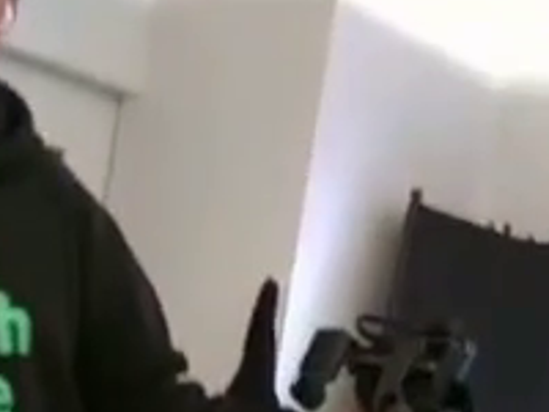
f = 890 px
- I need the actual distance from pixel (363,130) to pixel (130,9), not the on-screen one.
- About 1.13 metres.
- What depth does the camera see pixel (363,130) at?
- About 3.34 metres.
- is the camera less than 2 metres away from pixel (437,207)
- No.
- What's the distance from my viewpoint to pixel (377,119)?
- About 3.38 metres.
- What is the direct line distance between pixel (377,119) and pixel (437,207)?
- About 0.45 metres.
